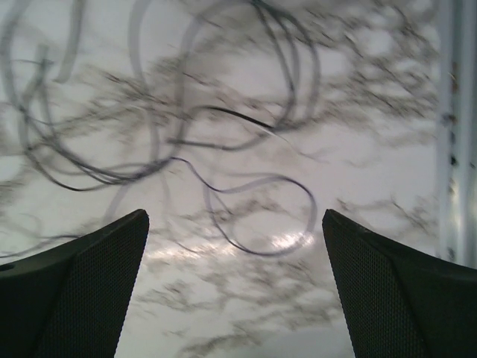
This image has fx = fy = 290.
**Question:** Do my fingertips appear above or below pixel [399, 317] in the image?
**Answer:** above

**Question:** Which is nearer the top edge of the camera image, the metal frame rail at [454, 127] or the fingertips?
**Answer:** the metal frame rail at [454, 127]

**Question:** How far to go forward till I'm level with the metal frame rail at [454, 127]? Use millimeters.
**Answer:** 136 mm

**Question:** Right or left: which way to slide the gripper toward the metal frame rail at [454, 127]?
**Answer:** right

